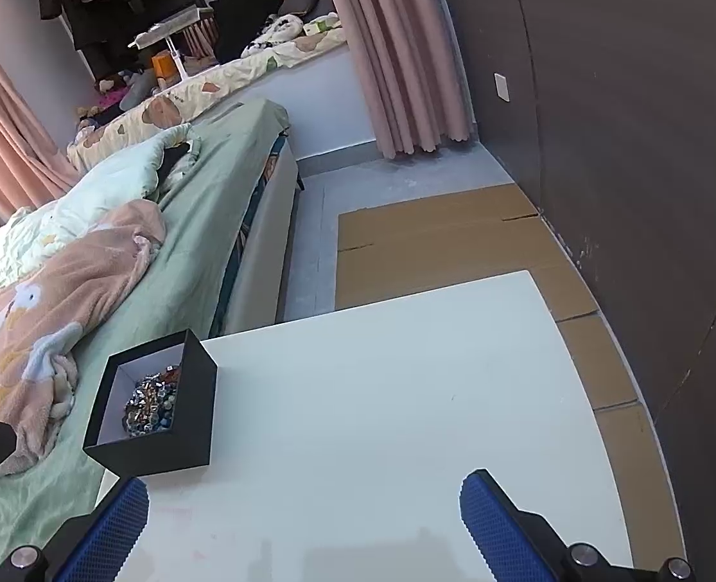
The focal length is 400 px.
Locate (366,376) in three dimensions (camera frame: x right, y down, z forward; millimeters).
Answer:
(8, 72, 331)

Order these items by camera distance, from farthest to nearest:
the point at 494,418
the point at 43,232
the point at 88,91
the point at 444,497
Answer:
the point at 88,91, the point at 43,232, the point at 494,418, the point at 444,497

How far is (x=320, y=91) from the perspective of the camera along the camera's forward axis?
1.588 meters

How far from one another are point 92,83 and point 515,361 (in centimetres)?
293.6

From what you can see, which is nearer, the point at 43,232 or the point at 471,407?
the point at 471,407

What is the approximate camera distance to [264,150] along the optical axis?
1221mm

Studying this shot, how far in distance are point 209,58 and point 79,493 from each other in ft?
7.835

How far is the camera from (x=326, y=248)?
52.42 inches

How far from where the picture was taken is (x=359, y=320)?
38.4 centimetres

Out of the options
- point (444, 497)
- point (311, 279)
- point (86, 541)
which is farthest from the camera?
point (311, 279)

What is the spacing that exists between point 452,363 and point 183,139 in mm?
1125

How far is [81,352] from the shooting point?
486 mm

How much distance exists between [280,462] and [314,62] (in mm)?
1661

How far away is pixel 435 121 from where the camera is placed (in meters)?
1.565

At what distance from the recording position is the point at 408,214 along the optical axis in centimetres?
137.0

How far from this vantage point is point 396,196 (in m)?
1.486

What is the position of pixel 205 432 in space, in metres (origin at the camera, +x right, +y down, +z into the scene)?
(-0.132, 0.122, 0.311)

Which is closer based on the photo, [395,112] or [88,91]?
[395,112]

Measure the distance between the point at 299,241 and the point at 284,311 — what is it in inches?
14.42

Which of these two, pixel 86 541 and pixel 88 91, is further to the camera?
pixel 88 91

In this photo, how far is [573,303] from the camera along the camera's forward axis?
892 millimetres

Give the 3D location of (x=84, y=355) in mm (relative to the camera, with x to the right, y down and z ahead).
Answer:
(-403, 82, 479)

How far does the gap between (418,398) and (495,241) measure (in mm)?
949
